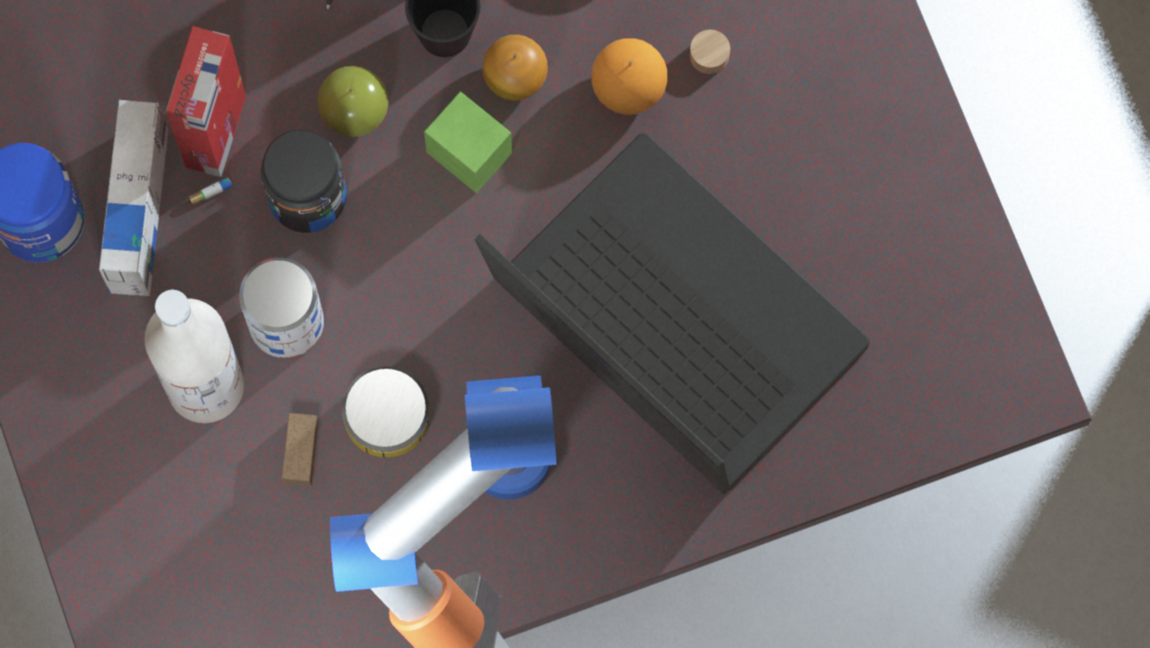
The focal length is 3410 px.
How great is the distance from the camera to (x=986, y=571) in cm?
411.0

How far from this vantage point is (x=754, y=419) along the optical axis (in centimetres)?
332.8

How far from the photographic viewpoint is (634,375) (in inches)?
131.45

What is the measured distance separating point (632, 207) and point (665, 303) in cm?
10.3

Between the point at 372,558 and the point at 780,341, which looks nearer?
the point at 372,558

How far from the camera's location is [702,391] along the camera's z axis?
10.941 feet

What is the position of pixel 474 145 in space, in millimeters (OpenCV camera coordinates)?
(-99, -174, 3339)

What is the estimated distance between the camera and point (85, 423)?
131.37 inches

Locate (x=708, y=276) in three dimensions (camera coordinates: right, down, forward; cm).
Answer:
(13.2, -4.7, 336.6)

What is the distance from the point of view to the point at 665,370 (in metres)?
3.340

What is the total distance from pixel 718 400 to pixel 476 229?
0.297 m

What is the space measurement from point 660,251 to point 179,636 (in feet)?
1.978

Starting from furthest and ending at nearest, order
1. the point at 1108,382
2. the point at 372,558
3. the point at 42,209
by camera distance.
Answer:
the point at 1108,382 > the point at 42,209 > the point at 372,558

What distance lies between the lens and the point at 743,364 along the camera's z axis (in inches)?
131.58

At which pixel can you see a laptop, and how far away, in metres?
(682,311), 3.357 metres

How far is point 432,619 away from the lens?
2.886m

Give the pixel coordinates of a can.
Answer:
(282, 307)

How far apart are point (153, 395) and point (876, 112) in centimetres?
77.4
